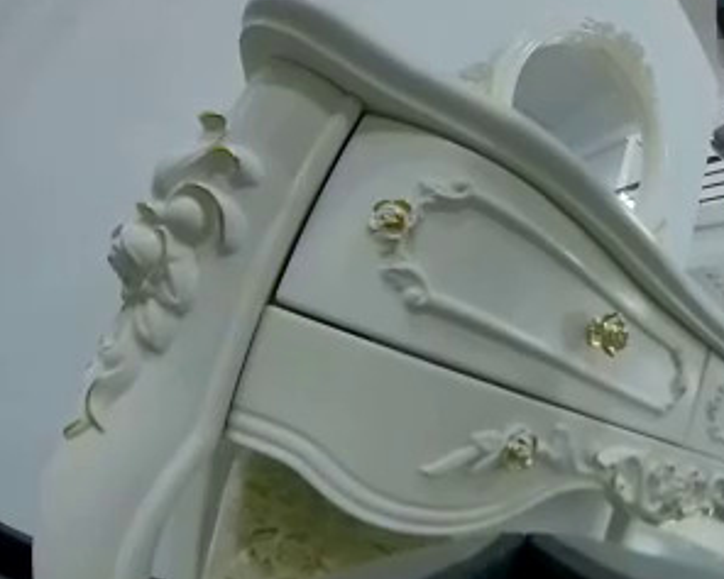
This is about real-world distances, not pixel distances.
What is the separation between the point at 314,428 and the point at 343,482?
3.1 centimetres

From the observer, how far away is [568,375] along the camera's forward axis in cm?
20.8

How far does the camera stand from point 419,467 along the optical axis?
0.587ft

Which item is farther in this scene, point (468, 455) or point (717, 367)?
point (717, 367)

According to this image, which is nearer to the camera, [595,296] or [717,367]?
[595,296]

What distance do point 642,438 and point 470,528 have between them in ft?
0.621

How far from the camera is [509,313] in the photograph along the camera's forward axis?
0.639 feet

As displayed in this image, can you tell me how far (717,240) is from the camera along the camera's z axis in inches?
83.63

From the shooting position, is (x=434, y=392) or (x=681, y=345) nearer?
(x=434, y=392)

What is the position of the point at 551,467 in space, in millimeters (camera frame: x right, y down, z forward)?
(118, 118, 200)

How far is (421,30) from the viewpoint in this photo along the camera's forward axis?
0.654 metres

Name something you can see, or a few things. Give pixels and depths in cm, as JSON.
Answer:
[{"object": "table", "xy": [458, 252], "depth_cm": 19.1}]

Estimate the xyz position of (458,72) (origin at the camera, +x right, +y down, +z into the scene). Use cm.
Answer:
(15.3, -42.0, 66.0)

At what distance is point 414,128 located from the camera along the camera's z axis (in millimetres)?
204

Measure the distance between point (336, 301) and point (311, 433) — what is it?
0.066 m

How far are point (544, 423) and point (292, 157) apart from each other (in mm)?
211

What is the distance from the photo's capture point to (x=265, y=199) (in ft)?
0.641

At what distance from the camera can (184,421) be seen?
176mm
